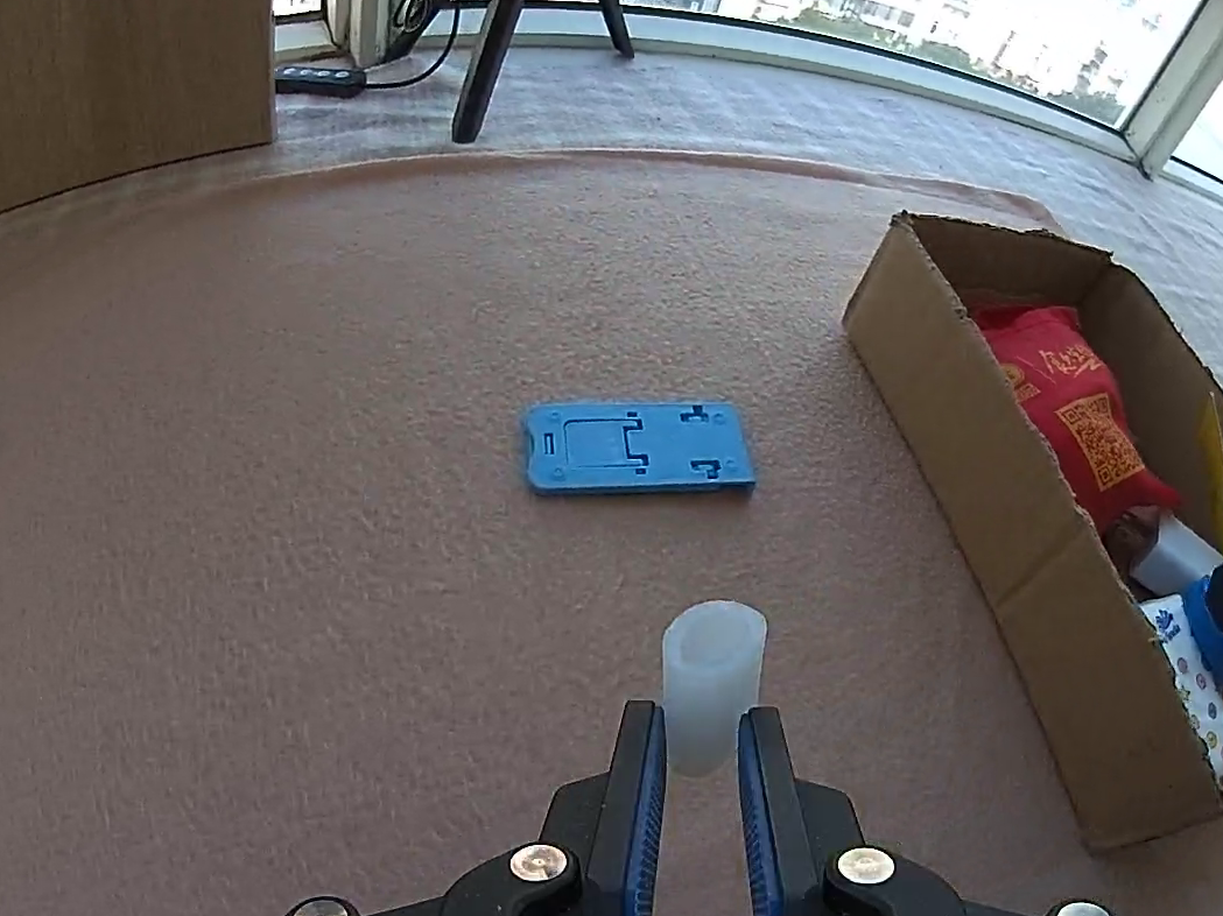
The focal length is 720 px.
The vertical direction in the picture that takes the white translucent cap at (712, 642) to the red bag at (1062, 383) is up.
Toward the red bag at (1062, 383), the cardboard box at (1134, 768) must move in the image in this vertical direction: up.
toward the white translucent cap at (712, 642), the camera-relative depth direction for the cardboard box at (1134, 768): closer
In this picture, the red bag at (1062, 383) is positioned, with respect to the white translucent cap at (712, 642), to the right.
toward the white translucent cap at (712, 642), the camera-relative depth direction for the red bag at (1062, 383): closer
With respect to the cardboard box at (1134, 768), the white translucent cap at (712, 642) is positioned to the left in the frame.
